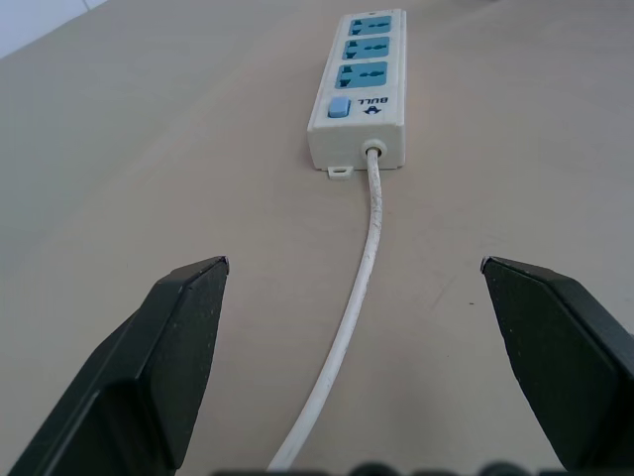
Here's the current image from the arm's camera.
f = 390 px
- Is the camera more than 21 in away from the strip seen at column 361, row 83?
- no
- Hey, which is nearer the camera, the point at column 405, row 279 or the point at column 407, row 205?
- the point at column 405, row 279
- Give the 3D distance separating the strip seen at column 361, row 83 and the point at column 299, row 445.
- 7.9 in
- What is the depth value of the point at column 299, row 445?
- 5.1 in
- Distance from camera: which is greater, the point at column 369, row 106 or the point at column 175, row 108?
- the point at column 175, row 108
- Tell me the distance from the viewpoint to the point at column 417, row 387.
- 5.5 in
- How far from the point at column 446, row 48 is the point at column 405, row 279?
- 9.5 in
